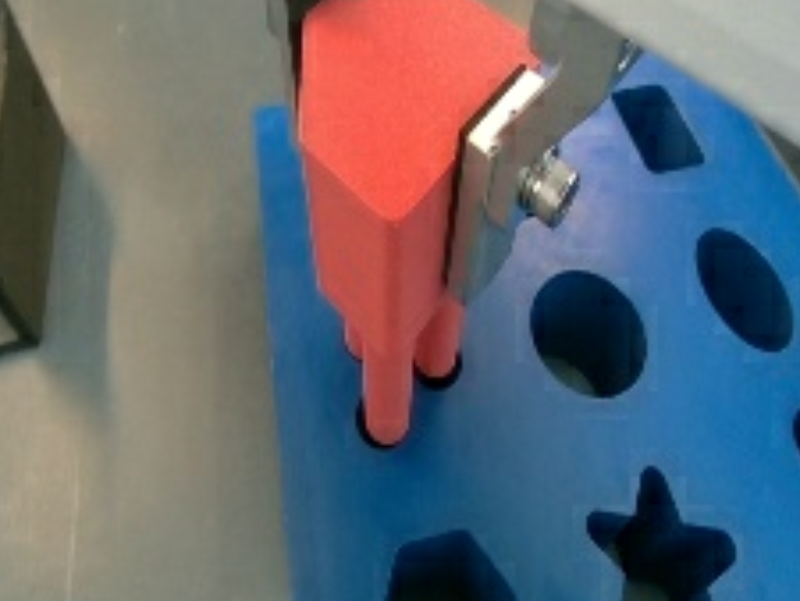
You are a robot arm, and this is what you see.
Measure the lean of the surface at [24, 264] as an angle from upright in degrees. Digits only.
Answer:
1
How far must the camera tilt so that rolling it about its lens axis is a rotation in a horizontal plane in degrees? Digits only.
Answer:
36
